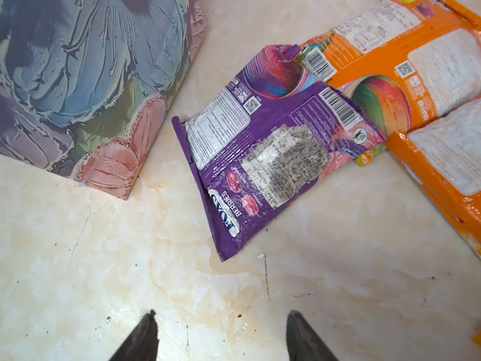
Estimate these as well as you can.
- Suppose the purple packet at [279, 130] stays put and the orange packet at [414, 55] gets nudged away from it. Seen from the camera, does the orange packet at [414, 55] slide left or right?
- right
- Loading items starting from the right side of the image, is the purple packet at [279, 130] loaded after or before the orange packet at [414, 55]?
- after
